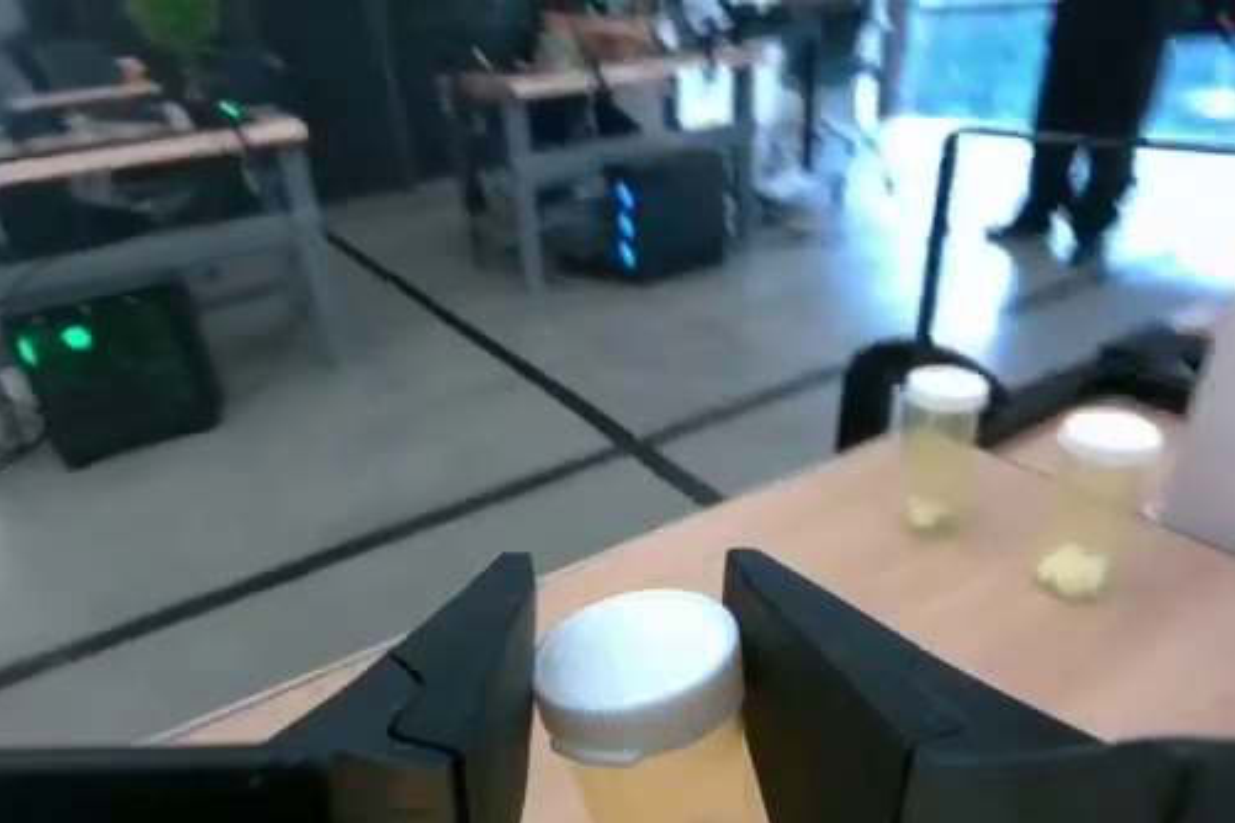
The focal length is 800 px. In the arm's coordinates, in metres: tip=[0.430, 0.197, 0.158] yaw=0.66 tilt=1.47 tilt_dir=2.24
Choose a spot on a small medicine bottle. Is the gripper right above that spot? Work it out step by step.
Small medicine bottle: at (637, 698)
Going straight down, the gripper lands at: (625, 590)
Offset right in the image ≈ -0.001 m
Offset up in the image ≈ -0.023 m
Image right, in the arm's axes = (cos(yaw), sin(yaw)) = (cos(0.66), sin(0.66)) = (0.790, 0.613)
Image up, in the arm's axes = (-sin(yaw), cos(yaw)) = (-0.613, 0.790)
Move = offset right * image right + offset up * image up = -0.001 * (0.790, 0.613) + (-0.023) * (-0.613, 0.790) = (0.013, -0.019) m
New position = tip + move = (0.430, 0.197) + (0.013, -0.019) = (0.443, 0.178) m
Distance to move = sqrt(0.013^2 + (-0.019)^2) = 0.023 m
Lined up (within 0.02 m)? 0.023 >= 0.02, so no
